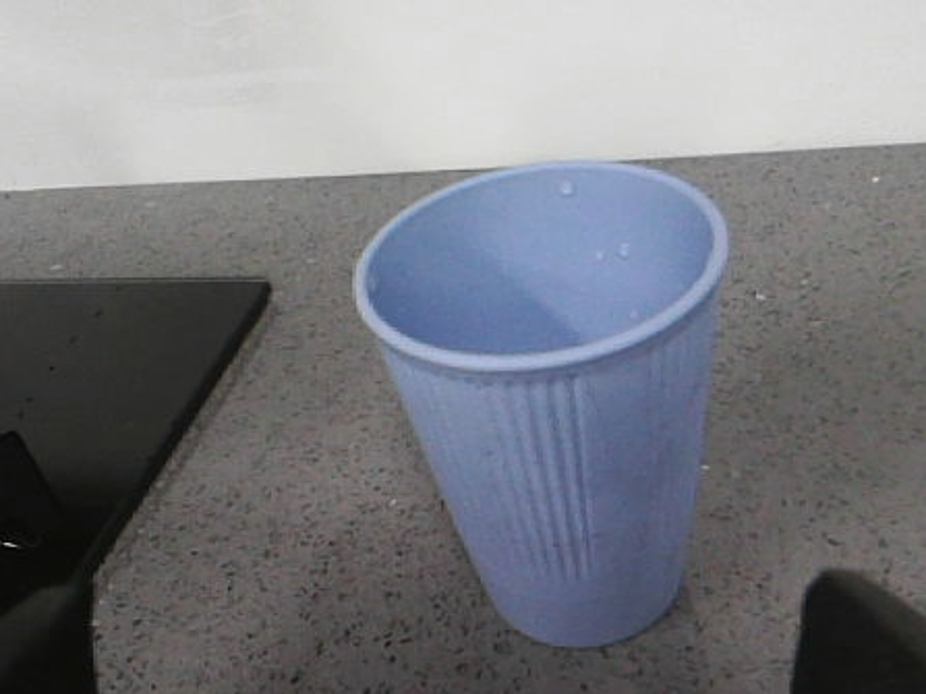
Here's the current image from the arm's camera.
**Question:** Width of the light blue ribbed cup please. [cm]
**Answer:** 7.0

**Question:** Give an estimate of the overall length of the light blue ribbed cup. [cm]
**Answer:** 11.6

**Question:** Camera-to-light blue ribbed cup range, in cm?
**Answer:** 19.9

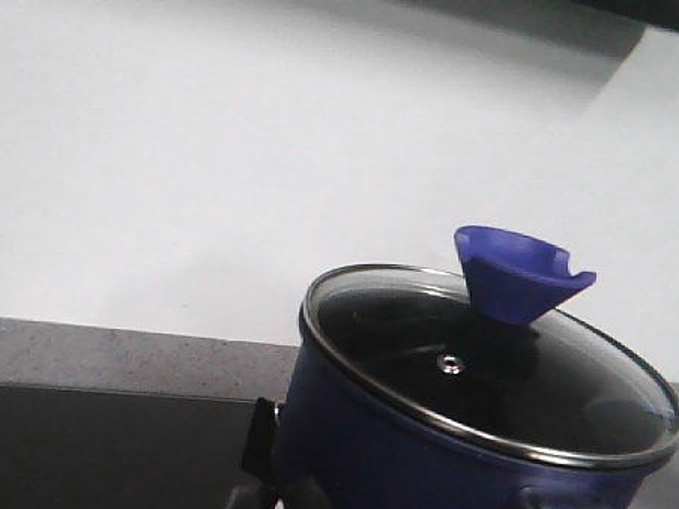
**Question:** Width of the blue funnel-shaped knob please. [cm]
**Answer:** 4.5

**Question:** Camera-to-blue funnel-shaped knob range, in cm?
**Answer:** 28.7

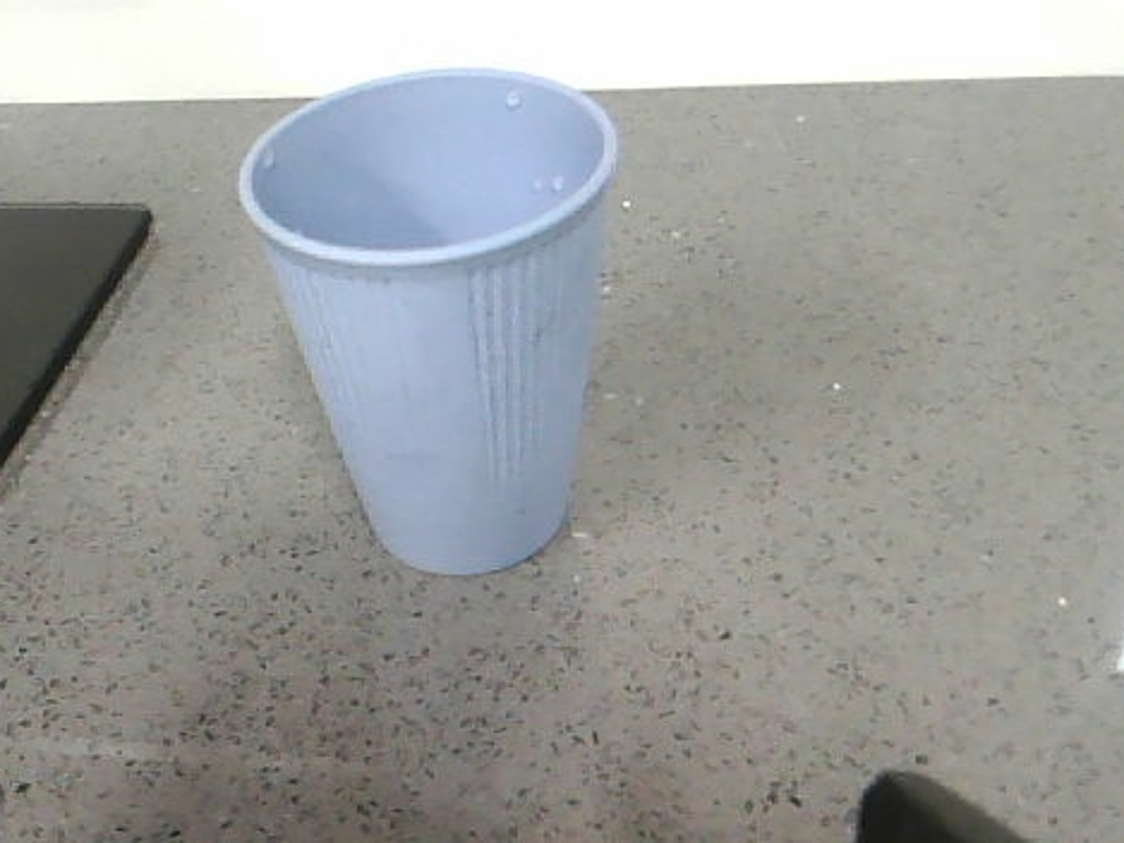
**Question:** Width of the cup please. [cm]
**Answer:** 7.1

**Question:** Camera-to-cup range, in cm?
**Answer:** 24.4

